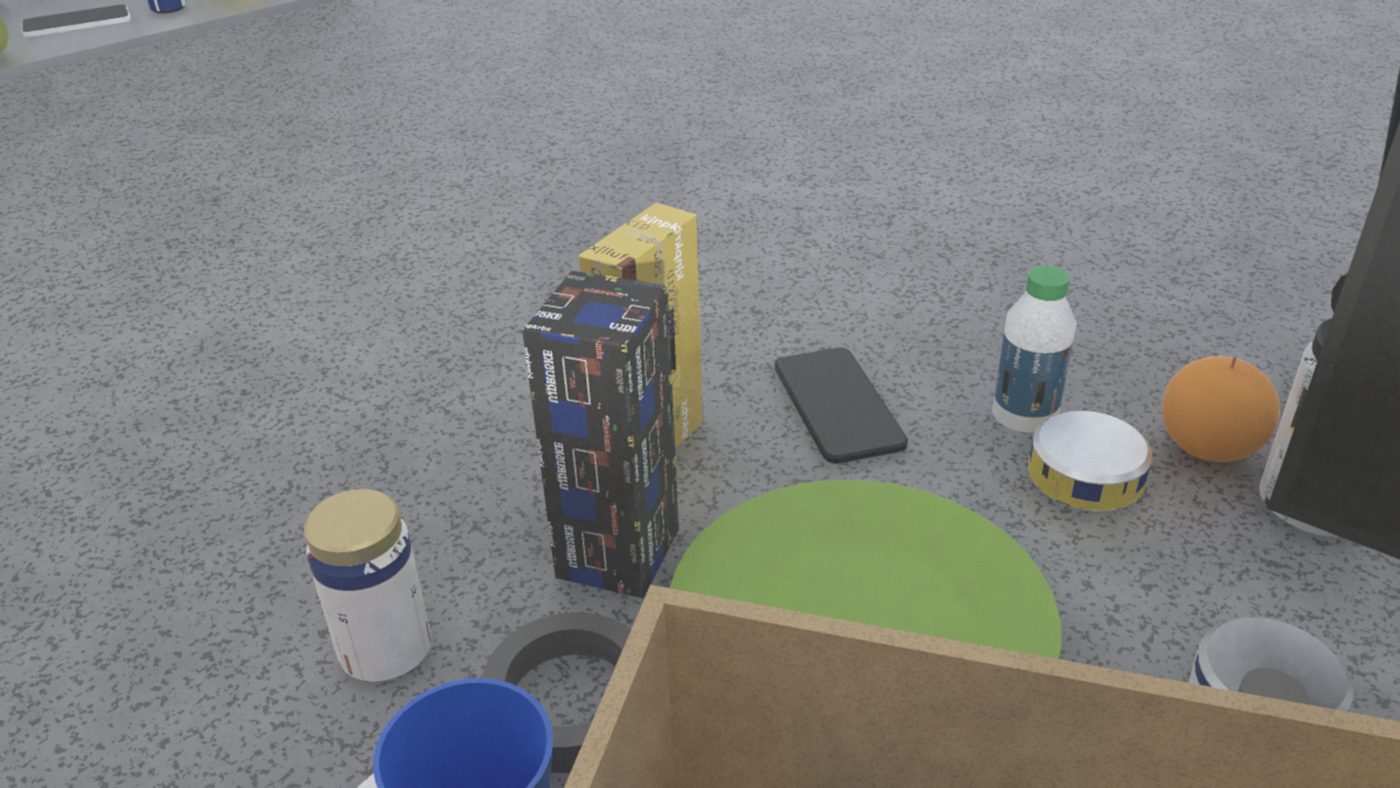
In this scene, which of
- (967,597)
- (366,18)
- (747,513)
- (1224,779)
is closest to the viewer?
(1224,779)

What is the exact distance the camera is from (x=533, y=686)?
74.4 centimetres

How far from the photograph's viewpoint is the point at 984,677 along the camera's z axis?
53.8 cm

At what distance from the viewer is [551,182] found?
1327 millimetres

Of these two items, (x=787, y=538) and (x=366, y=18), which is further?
(x=366, y=18)

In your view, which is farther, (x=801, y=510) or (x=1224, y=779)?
(x=801, y=510)

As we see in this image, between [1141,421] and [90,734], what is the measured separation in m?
0.78

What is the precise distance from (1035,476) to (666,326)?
31.9cm

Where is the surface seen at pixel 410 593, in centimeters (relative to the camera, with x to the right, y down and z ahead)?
(-17.8, 12.3, 72.5)

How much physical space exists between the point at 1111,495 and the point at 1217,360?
14.1cm

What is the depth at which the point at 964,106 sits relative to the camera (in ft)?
4.83

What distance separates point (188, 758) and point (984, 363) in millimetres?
680

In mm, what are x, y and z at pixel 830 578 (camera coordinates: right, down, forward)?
(89, 126, 809)

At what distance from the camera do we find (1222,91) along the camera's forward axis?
58.76 inches

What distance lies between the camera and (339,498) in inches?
28.17

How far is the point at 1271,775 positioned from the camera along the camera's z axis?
525 millimetres

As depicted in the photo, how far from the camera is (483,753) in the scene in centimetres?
64.7
